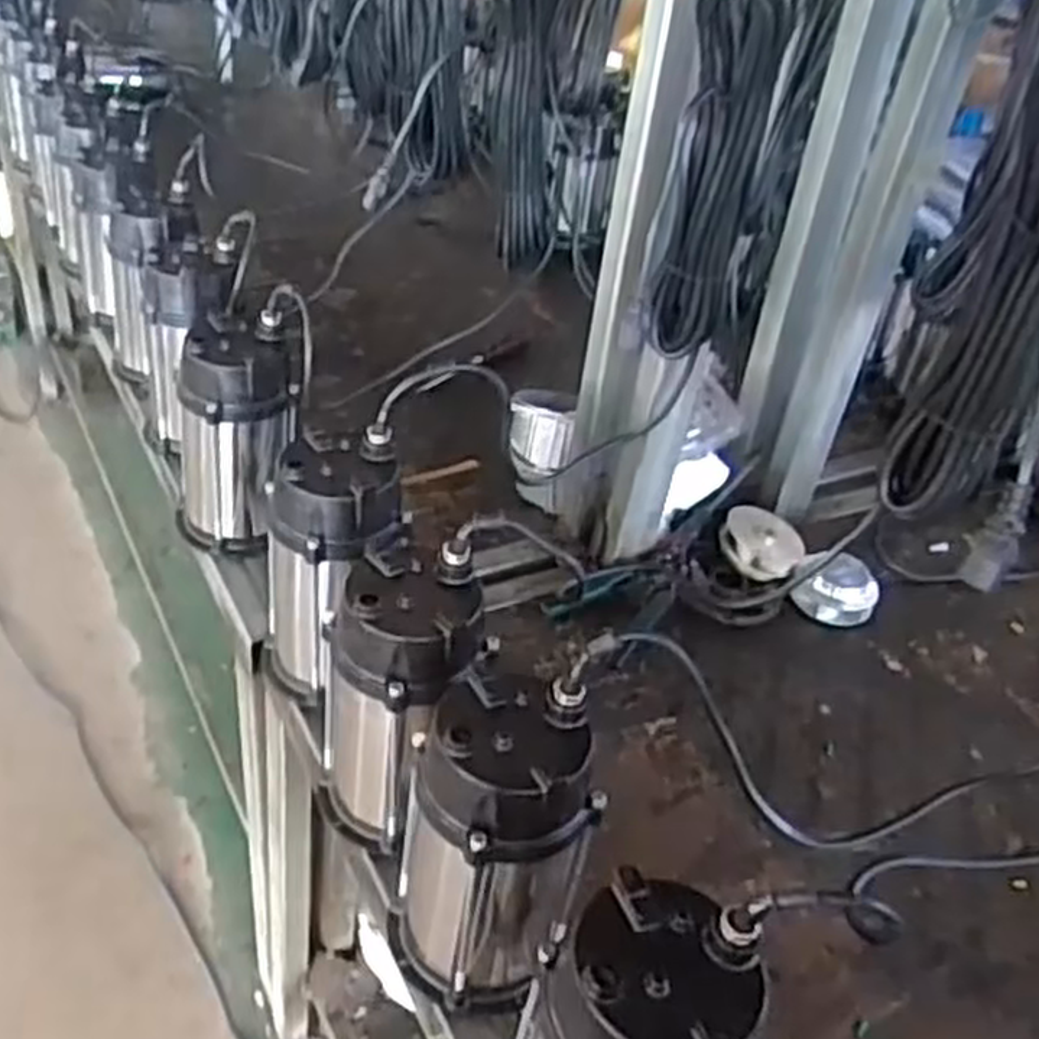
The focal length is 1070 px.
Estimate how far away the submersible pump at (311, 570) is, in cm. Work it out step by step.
Edges: (308, 439), (308, 703)
Real size ≈ 25.6 cm
Apparent size = 703 − 439 = 264 px
Distance from the camera = focal length × real size / apparent size = 1070 × 25.6 / 264 = 103.8 cm
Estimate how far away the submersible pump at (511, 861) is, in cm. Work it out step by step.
Edges: (515, 679), (477, 1010)
Real size ≈ 25.3 cm
Apparent size = √((515 − 477)² + (1010 − 679)²) = 333 px
Distance from the camera = focal length × real size / apparent size = 1070 × 25.3 / 333 = 81.3 cm
